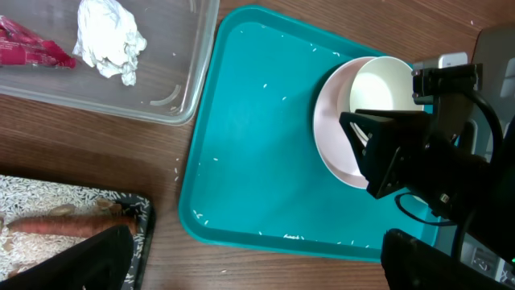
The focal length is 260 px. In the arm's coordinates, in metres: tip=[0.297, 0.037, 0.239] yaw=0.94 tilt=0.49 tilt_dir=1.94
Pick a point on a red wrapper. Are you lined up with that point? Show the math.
Red wrapper: at (26, 49)
Where the gripper would land: (204, 162)
Gap right in the image ~ -0.170 m
Gap up in the image ~ 0.116 m
Image right, in the arm's axes = (cos(yaw), sin(yaw)) = (cos(0.94), sin(0.94)) = (0.590, 0.808)
Image up, in the arm's axes = (-sin(yaw), cos(yaw)) = (-0.808, 0.590)
Move = gap right * image right + gap up * image up = -0.170 * (0.590, 0.808) + 0.116 * (-0.808, 0.590) = (-0.194, -0.069) m
New position = tip + move = (0.297, 0.037) + (-0.194, -0.069) = (0.103, -0.032) m
Length of the move = sqrt((-0.194)**2 + (-0.069)**2) = 0.206 m
Lined up (within 0.02 m)? 0.206 >= 0.02, so no
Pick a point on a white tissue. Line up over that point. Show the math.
White tissue: at (111, 43)
Where the gripper would land: (204, 162)
Gap right in the image ~ -0.094 m
Gap up in the image ~ 0.126 m
Image right, in the arm's axes = (cos(yaw), sin(yaw)) = (cos(0.94), sin(0.94)) = (0.590, 0.808)
Image up, in the arm's axes = (-sin(yaw), cos(yaw)) = (-0.808, 0.590)
Move = gap right * image right + gap up * image up = -0.094 * (0.590, 0.808) + 0.126 * (-0.808, 0.590) = (-0.157, -0.002) m
New position = tip + move = (0.297, 0.037) + (-0.157, -0.002) = (0.140, 0.035) m
Length of the move = sqrt((-0.157)**2 + (-0.002)**2) = 0.157 m
Lined up to begin with (within 0.02 m)? 0.157 >= 0.02, so no
